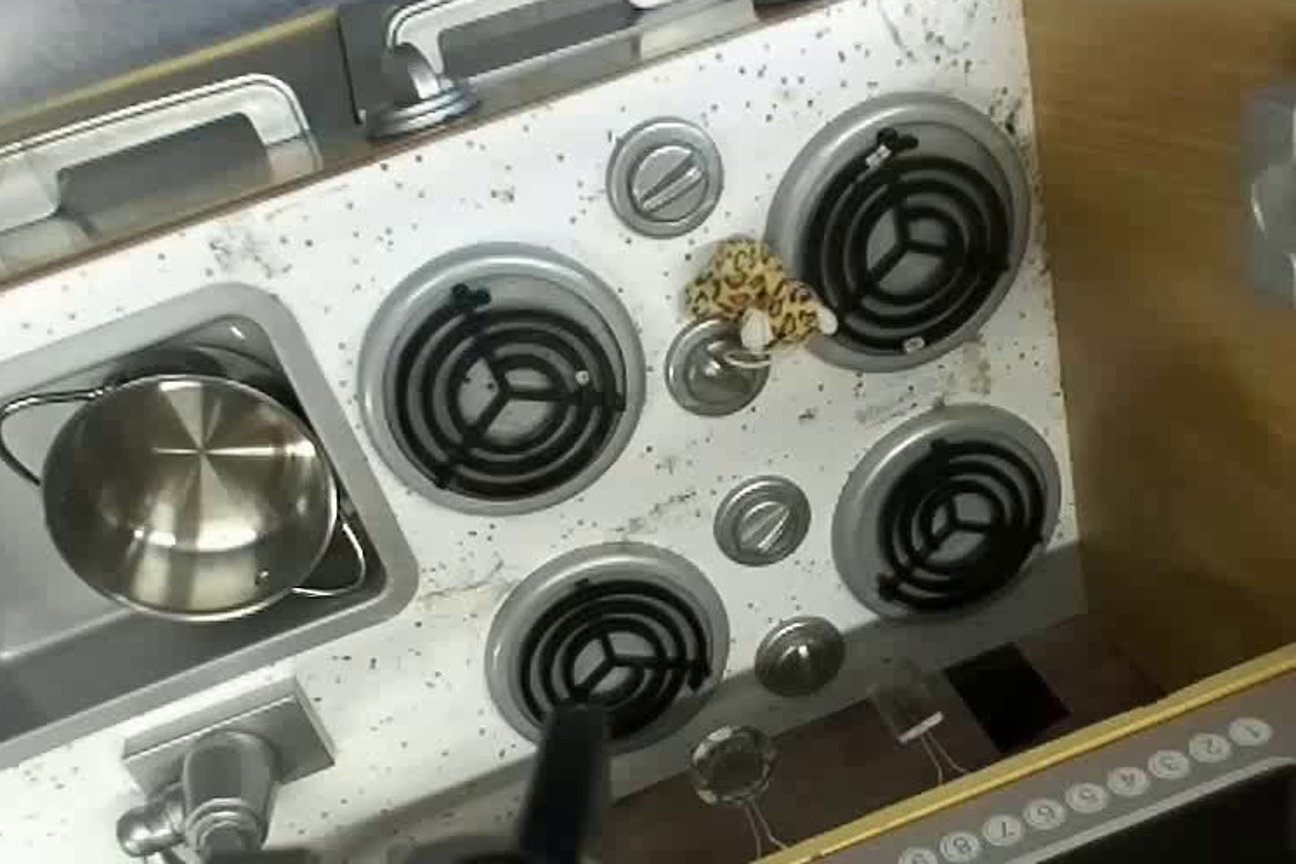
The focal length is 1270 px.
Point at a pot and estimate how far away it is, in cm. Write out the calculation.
Location: (188, 495)
Endpoints: (46, 524), (328, 467)
Apparent size = √((328 - 46)² + (524 - 467)²) = 288 px
True size ≈ 12.7 cm
Depth = focal length · true size / apparent size = 1270 · 12.7 / 288 = 56.0 cm
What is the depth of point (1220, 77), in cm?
46.9
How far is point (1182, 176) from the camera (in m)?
0.513
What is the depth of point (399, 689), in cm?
67.0
